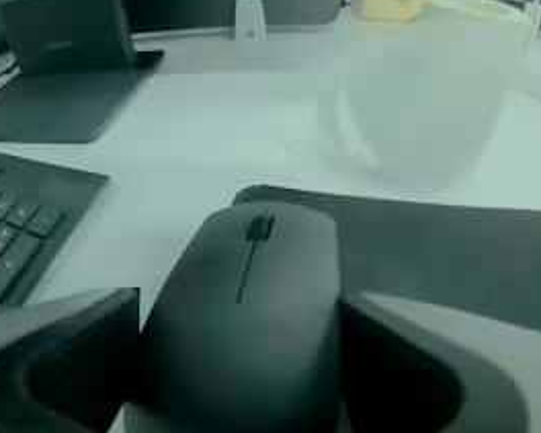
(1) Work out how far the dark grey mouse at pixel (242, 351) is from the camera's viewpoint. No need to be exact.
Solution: ~9 centimeters
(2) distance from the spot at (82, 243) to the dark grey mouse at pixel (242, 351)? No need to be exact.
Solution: ~11 centimeters
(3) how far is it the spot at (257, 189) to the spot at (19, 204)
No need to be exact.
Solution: ~14 centimeters
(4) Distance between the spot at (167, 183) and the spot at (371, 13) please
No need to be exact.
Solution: ~42 centimeters
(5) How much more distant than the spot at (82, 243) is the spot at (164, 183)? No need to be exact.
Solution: ~3 centimeters
